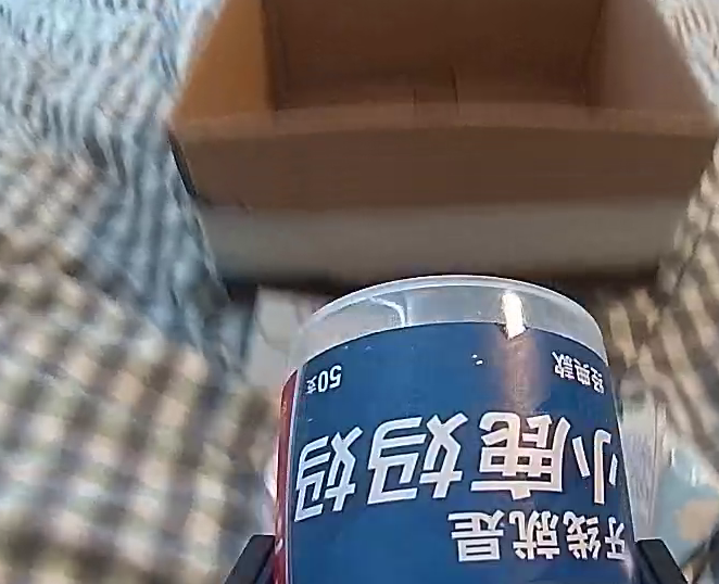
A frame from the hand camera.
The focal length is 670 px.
Seen from the camera, the surface at (x=342, y=404) lies at a depth of 0.098 metres.
Measured from the camera, the surface at (x=596, y=546) is 0.083 metres away.
Seen from the camera, the surface at (x=427, y=138) lies at a depth of 0.241 metres.
Of the pair the surface at (x=230, y=42) and the surface at (x=138, y=524), the one farther out is the surface at (x=230, y=42).
The distance between the lens and the surface at (x=41, y=116) is 0.412 metres.
